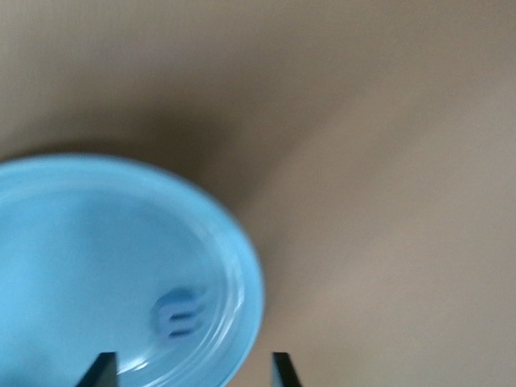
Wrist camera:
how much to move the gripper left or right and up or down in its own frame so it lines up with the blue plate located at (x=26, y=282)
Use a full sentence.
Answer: Aligning the claw with the blue plate located at (x=26, y=282) in the gripper's own frame takes 9.1 centimeters to the left and 3.2 centimeters up.
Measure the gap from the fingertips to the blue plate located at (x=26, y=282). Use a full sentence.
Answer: The Euclidean distance from the gripper fingertips to the blue plate located at (x=26, y=282) is 10.1 centimeters.
